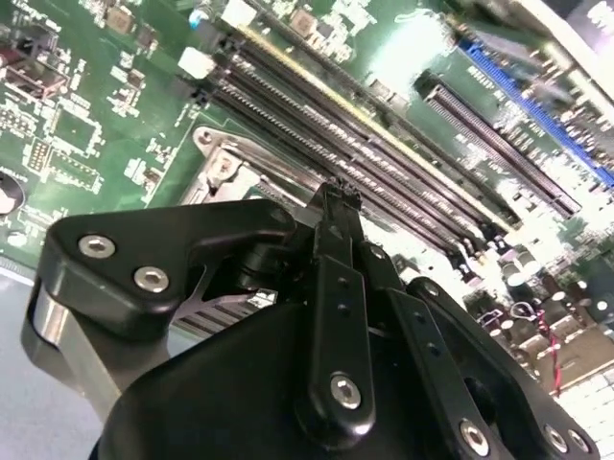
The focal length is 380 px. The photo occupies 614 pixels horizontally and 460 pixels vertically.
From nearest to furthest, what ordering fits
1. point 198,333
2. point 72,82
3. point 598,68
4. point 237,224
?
1. point 598,68
2. point 237,224
3. point 72,82
4. point 198,333

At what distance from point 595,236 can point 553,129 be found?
0.229ft

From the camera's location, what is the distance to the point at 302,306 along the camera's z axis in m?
0.088

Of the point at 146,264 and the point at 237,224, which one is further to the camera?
the point at 237,224

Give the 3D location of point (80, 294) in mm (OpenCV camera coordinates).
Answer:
(-40, 12, 67)

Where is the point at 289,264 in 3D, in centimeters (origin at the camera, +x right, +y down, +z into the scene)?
(-0.5, 1.0, 11.1)

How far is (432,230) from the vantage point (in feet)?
0.580

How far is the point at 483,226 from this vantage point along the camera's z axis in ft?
0.560

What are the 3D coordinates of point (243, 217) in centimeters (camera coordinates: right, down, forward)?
(-1.7, -0.3, 10.3)

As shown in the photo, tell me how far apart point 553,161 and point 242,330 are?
0.497 ft

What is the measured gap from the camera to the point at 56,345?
0.075m

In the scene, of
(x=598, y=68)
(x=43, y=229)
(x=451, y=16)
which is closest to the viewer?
(x=598, y=68)

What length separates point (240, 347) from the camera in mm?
71

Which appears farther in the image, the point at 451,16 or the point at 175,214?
the point at 451,16

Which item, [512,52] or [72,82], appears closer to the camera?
[512,52]

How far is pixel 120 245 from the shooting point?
7.5 cm

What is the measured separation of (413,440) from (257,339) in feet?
0.111

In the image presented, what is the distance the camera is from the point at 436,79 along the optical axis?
0.136m

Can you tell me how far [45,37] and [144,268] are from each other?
114 mm

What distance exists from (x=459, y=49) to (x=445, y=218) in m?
0.070

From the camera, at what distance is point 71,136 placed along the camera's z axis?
0.155m

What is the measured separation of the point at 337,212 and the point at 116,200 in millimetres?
104

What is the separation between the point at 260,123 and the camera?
0.480ft
